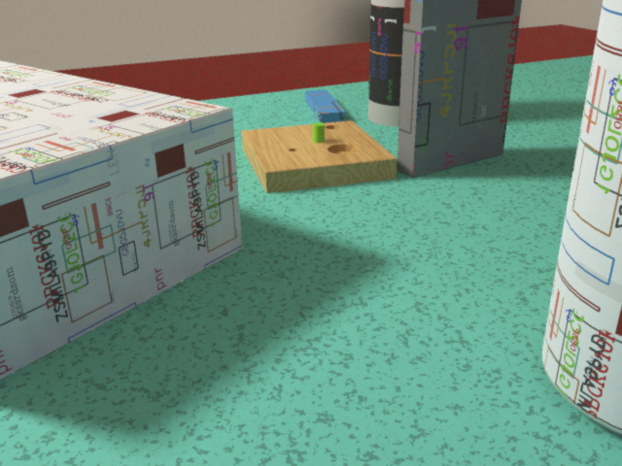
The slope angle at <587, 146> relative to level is 90°.
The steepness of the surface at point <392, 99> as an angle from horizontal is 90°.
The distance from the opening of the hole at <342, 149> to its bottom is 0.4 cm.
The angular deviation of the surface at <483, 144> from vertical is 0°.
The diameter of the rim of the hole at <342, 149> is 1.8 cm.
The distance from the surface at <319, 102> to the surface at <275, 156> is 14.0 cm.
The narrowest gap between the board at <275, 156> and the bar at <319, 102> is 3.7 cm.
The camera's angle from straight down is 64°.
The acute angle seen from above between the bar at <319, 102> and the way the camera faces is 10°.
